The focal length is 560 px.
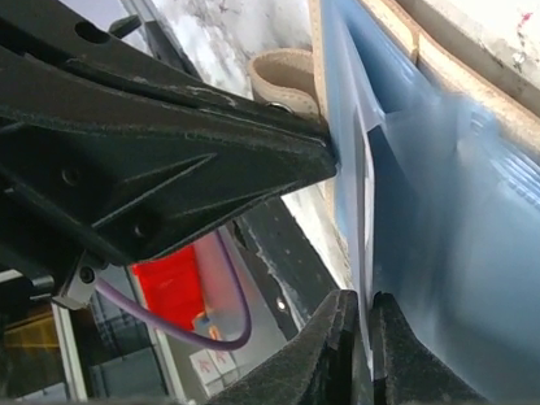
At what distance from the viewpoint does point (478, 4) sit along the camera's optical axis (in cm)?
10.3

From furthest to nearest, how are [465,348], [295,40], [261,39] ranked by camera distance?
[261,39] → [295,40] → [465,348]

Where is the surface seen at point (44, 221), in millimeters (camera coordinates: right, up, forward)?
(-70, -6, 197)

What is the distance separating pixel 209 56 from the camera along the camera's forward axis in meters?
0.342

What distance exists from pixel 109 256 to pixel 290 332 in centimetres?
17.8

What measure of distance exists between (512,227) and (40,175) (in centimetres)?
13.9

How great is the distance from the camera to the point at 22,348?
2.609m

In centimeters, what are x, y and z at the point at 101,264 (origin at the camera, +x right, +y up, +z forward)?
(-5.7, -2.2, 21.0)

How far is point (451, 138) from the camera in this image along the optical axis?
4.30 inches

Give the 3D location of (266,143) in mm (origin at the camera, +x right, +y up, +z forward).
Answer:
(0, 18, 173)

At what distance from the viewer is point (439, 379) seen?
8.1cm

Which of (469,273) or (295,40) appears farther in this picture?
(295,40)

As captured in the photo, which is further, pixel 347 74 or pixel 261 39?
pixel 261 39

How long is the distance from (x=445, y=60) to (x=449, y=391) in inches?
2.58

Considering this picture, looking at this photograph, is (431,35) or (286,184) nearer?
(431,35)

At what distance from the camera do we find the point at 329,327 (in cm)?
11.0

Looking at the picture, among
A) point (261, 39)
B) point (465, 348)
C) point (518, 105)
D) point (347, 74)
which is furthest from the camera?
point (261, 39)

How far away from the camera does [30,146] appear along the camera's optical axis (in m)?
0.179

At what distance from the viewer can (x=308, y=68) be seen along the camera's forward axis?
18.6 centimetres

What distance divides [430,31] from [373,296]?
0.203 feet

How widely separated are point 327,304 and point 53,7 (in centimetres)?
12.0

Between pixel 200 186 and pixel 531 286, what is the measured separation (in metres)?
0.121

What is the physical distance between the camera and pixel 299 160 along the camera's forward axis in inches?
6.98
